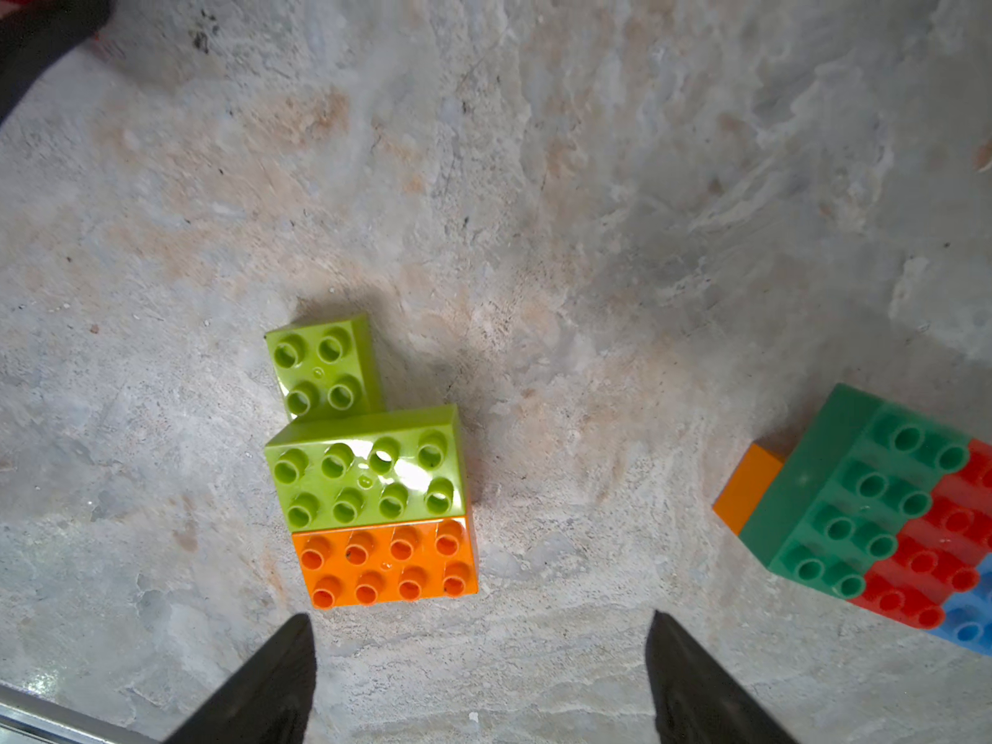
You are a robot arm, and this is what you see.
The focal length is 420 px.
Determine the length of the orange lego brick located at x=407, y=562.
6.3 centimetres
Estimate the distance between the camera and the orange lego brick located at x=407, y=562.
14.6 centimetres
